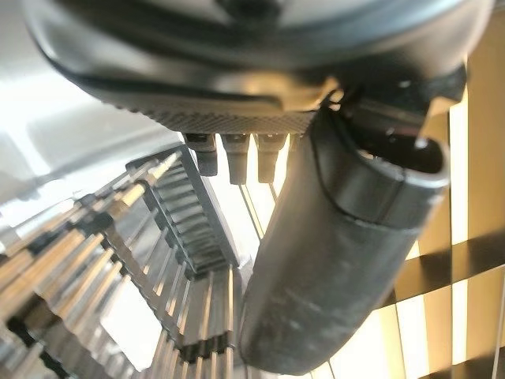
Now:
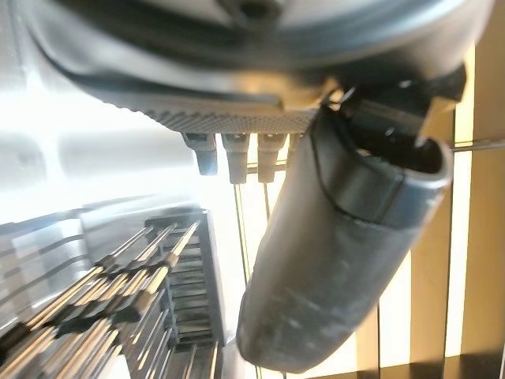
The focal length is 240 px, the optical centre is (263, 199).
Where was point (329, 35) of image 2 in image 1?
on the gripper
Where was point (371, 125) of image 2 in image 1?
on the gripper
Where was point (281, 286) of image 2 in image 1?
on the gripper
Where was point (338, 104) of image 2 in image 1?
on the gripper
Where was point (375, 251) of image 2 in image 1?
on the gripper
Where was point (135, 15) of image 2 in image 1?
on the gripper
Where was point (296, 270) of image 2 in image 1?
on the gripper
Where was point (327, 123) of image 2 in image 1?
on the gripper
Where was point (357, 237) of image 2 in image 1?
on the gripper
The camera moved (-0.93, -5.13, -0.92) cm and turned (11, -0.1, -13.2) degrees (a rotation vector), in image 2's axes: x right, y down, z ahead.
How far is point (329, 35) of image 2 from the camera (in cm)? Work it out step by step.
Same point in image 1: it moves with the camera, so can't triangulate
Depth ≈ 4.4 cm
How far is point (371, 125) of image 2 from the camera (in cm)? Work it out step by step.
Same point in image 1: it moves with the camera, so can't triangulate
Depth ≈ 5.3 cm
